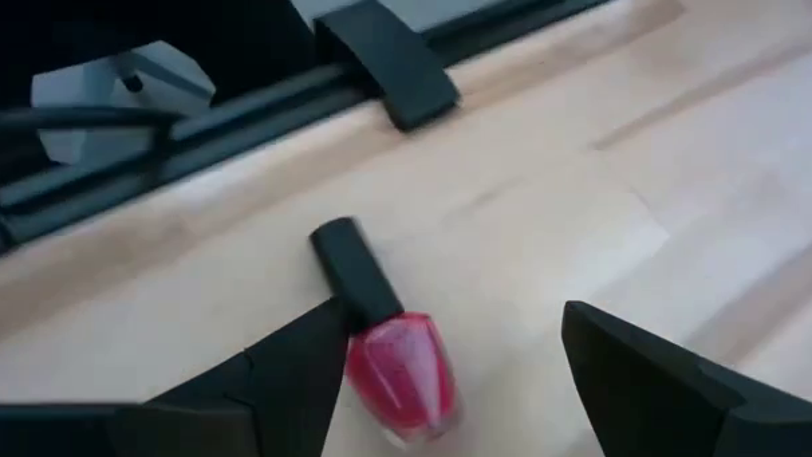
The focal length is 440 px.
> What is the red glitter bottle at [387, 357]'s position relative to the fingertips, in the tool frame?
1.8 cm left, 0.9 cm down and 0.4 cm back
